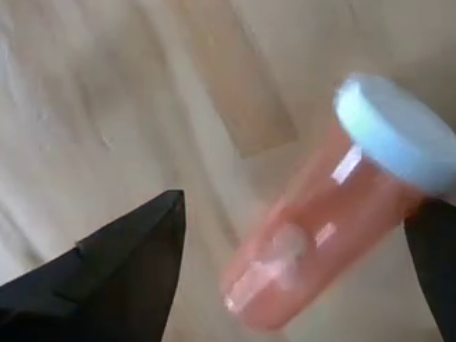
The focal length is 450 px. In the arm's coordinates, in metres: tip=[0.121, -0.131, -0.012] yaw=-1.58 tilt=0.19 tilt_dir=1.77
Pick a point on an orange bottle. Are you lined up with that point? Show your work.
Orange bottle: at (387, 161)
Where the gripper would land: (306, 213)
Gap right in the picture ≈ 0.017 m
Gap up in the picture ≈ 0.020 m
Picture right, in the arm's axes = (cos(yaw), sin(yaw)) = (cos(-1.58), sin(-1.58)) = (-0.009, -1.000)
Picture up, in the arm's axes = (-sin(yaw), cos(yaw)) = (1.000, -0.009)
Move = gap right × picture right + gap up × picture up = 0.017 × (-0.009, -1.000) + 0.020 × (1.000, -0.009) = (0.020, -0.017) m
Target = tip + move = (0.121, -0.131) + (0.020, -0.017) = (0.141, -0.148) m
Length of the move = √(0.020² + (-0.017)²) = 0.026 m
Lined up (within 0.02 m)? 0.026 ≥ 0.02, so no
